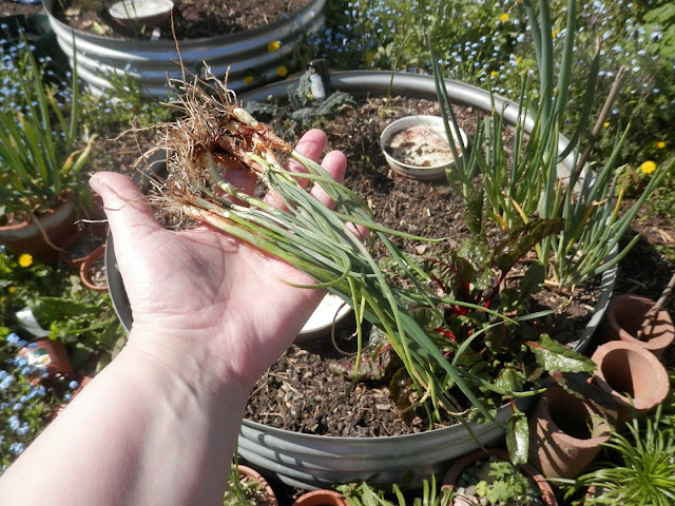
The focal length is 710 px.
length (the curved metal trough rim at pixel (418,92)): 63.5 cm.
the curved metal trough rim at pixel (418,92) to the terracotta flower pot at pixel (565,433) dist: 49.2 cm.
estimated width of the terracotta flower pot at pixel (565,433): 8.2 cm.
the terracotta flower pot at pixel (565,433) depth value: 71.5 cm.
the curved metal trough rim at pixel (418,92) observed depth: 97.0 cm.
